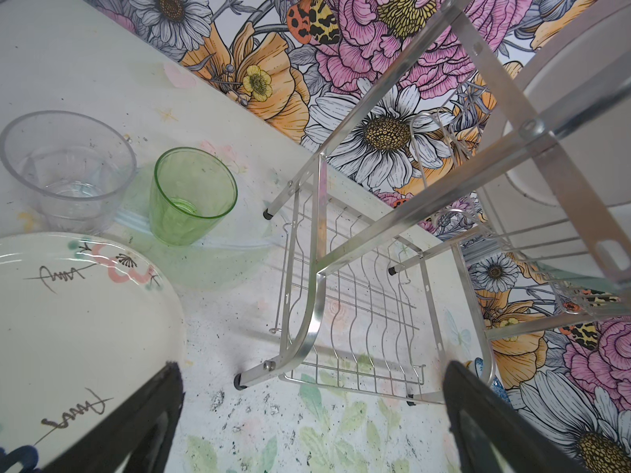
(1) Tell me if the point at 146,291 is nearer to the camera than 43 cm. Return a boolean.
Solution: true
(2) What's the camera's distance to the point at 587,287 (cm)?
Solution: It's about 20.5 cm away.
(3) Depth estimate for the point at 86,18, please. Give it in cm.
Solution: Estimated at 38.0 cm.
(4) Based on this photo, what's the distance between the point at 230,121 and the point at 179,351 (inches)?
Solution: Around 14.4 in, point to point.
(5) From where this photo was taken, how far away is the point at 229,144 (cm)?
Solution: About 45.2 cm.
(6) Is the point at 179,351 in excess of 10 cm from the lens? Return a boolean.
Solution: true
